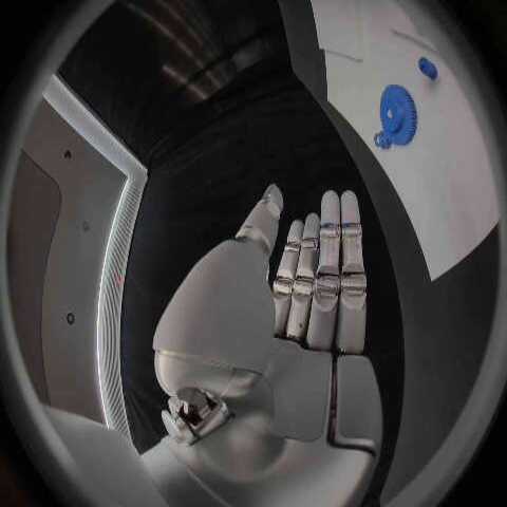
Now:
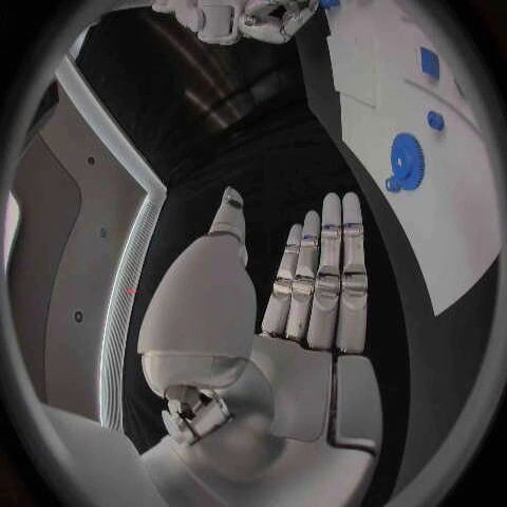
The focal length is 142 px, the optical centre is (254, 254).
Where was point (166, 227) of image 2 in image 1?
[149, 210]
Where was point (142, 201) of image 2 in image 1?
[122, 186]
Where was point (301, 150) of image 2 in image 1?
[286, 118]
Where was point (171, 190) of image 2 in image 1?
[152, 171]
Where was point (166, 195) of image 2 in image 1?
[147, 177]
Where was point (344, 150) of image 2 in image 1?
[329, 110]
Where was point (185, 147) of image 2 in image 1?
[164, 124]
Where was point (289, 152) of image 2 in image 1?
[274, 120]
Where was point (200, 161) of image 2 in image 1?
[180, 137]
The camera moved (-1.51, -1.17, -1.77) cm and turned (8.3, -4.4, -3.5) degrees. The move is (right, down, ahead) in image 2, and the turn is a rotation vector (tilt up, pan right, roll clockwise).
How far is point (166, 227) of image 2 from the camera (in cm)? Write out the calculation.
Match in image 1: (149, 210)
Lens distortion: too large to triangulate
Depth ≈ 122.0 cm
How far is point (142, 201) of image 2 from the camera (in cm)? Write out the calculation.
Match in image 1: (122, 186)
Lens distortion: too large to triangulate
Depth ≈ 123.5 cm
